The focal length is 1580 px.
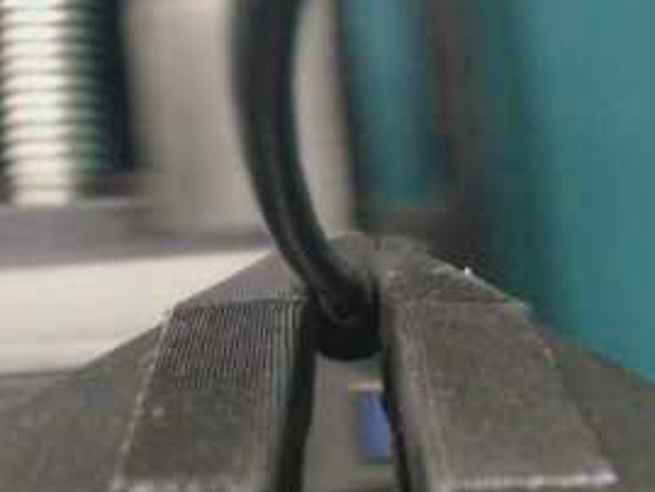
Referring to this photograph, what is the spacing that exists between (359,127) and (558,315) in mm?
56

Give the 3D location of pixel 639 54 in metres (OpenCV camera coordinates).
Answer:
(0.066, -0.040, 0.332)

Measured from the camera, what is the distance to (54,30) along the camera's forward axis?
27.9 centimetres

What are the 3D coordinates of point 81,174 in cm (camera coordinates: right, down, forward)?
(-4.3, -1.3, 27.6)

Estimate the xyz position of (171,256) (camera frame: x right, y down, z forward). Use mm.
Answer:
(-26, 2, 261)

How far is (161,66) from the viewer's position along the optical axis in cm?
29.3

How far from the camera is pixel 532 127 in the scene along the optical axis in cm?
32.8

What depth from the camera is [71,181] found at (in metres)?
0.274

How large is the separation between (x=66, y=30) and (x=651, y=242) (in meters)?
0.127

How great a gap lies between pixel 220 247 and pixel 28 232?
0.107 feet

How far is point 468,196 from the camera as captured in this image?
0.313 meters

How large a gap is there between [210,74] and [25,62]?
0.035 meters

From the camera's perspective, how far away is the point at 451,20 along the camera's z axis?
12.65 inches

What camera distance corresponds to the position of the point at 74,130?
10.87 inches

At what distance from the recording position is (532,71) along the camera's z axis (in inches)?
12.99

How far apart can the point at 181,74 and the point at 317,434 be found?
77mm

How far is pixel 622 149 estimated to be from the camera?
32.8cm
